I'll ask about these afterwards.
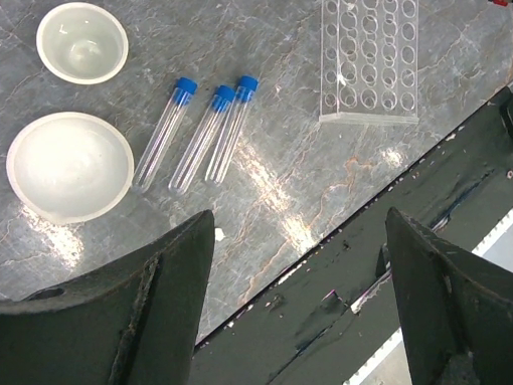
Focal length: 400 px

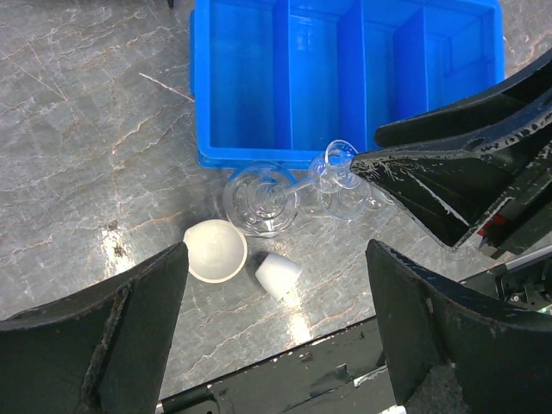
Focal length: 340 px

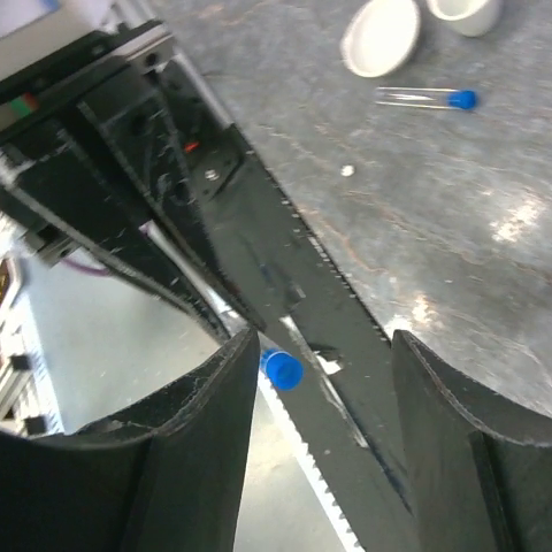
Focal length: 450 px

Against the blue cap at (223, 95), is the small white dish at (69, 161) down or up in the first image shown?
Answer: down
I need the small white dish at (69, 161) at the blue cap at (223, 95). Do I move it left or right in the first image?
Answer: right
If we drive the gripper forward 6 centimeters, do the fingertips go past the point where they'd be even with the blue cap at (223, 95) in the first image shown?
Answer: no
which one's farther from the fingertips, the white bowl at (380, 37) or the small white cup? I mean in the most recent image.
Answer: white bowl
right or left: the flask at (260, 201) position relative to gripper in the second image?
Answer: left
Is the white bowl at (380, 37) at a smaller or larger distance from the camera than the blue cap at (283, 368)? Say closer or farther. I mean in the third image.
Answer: farther
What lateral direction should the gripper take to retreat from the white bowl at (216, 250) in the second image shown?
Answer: right
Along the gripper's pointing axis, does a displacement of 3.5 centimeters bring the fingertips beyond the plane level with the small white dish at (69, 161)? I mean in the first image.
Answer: no
